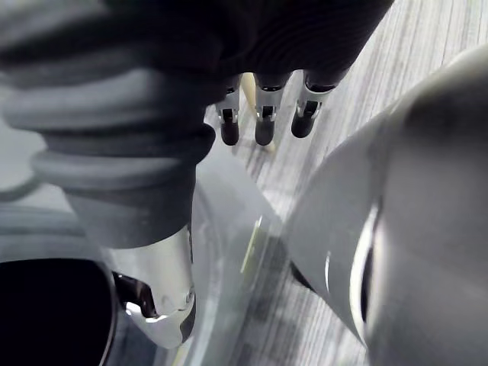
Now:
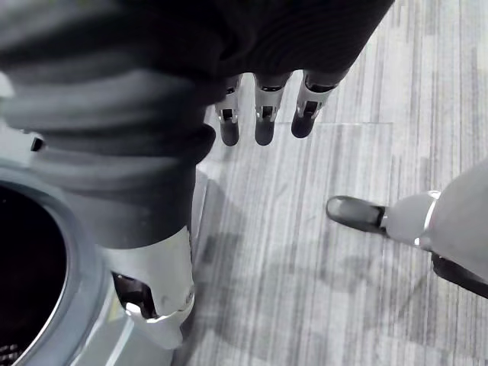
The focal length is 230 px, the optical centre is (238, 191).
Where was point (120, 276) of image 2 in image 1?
on the gripper
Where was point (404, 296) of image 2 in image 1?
out of view
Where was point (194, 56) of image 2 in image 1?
on the gripper
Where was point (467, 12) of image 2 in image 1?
out of view
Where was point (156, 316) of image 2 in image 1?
on the gripper
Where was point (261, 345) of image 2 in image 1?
out of view
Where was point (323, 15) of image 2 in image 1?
on the gripper
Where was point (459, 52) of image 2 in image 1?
out of view
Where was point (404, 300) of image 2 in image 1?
out of view
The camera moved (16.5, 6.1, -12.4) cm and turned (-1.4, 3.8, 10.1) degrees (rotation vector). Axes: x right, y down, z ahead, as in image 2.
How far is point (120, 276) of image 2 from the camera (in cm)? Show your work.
Same point in image 1: it moves with the camera, so can't triangulate
Depth ≈ 6.9 cm
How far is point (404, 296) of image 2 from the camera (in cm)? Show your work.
Same point in image 1: out of view, so can't triangulate
Depth ≈ 47.8 cm
